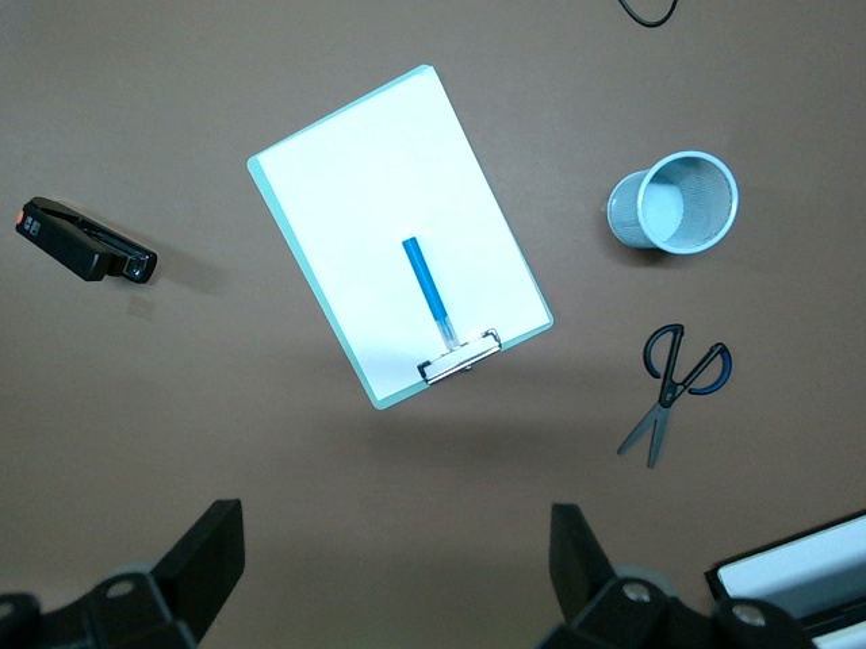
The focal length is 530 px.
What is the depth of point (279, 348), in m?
0.59
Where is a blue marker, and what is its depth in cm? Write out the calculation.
Position in the image: (413, 250)
Opposite edges: (408, 240), (454, 348)
Apparent span = √((454 − 408)² + (348 − 240)²) = 117 px
True span ≈ 12.7 cm
Depth = focal length × true span / apparent span = 530 × 12.7 / 117 = 57.5 cm
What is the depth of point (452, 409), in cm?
58.8
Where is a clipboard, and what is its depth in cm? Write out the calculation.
Position in the image: (383, 172)
Opposite edges: (310, 284), (492, 193)
Apparent span = √((492 − 310)² + (284 − 193)²) = 203 px
True span ≈ 22.0 cm
Depth = focal length × true span / apparent span = 530 × 22.0 / 203 = 57.4 cm
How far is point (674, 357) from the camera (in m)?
0.57
